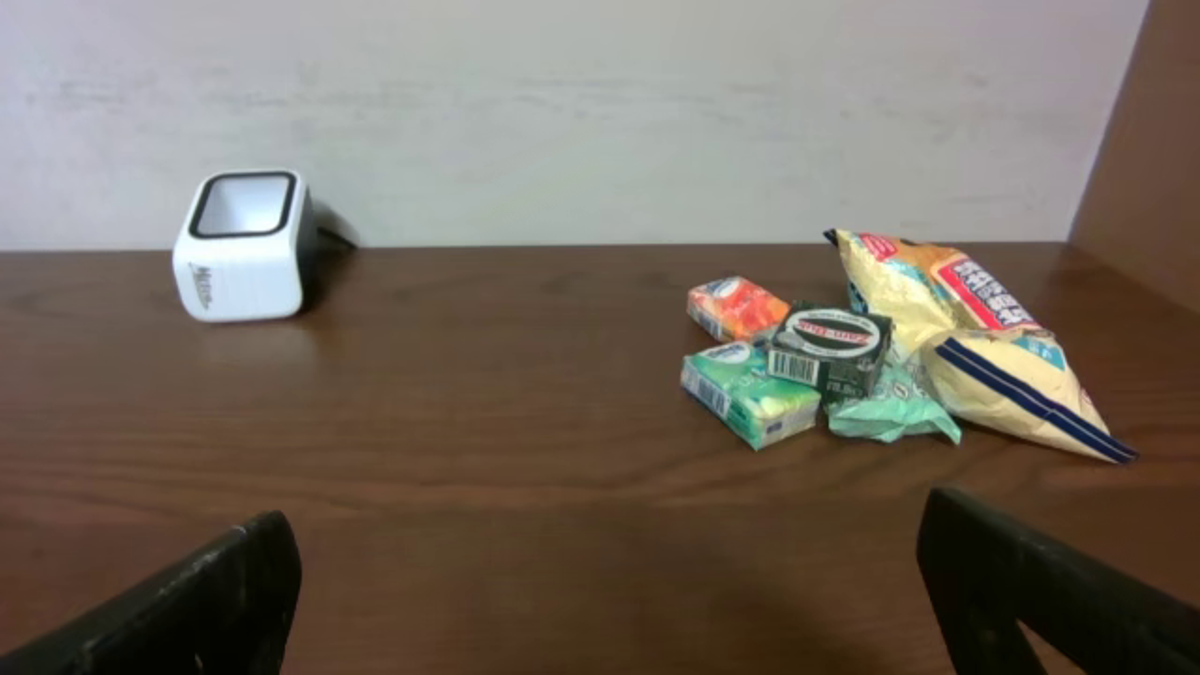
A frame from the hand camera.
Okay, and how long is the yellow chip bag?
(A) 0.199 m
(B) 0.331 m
A

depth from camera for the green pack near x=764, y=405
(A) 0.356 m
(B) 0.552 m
A

